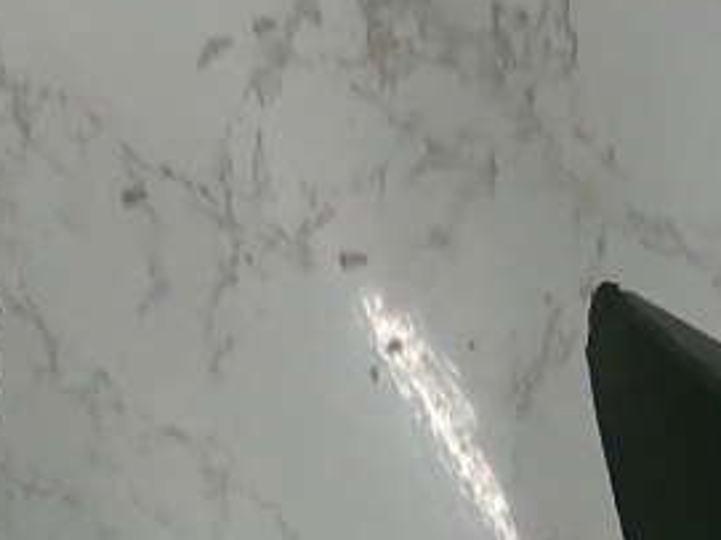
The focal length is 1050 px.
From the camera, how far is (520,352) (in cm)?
36.5

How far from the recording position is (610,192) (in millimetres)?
356

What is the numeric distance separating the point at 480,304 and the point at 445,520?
77 millimetres

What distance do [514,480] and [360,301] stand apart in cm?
8.1

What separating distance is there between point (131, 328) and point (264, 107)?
3.78 inches

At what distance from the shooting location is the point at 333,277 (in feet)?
1.23

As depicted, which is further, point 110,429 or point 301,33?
point 110,429

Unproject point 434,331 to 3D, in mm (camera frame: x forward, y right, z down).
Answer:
(370, 25, 21)

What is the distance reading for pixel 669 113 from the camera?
13.80 inches

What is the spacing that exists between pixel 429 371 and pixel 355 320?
31 mm

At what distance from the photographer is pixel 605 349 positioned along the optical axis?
0.479 ft

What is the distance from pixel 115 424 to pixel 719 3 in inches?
10.24

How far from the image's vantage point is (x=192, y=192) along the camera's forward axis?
38.0 cm

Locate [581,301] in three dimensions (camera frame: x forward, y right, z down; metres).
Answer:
(0.361, 0.074, 0.010)

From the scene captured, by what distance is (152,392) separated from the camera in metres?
0.39

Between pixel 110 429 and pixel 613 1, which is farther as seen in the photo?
pixel 110 429

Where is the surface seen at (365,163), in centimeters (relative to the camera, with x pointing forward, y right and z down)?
(36.9, 0.2, -3.8)

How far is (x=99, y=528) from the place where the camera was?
0.40m

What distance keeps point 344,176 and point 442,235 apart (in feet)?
0.13

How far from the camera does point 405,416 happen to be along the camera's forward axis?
14.72 inches
